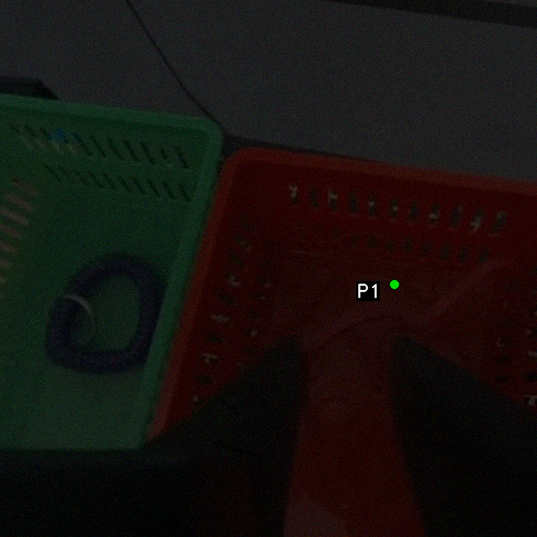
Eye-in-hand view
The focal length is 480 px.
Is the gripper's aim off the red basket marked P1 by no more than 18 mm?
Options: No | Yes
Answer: No
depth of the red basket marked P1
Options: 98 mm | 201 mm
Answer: 201 mm
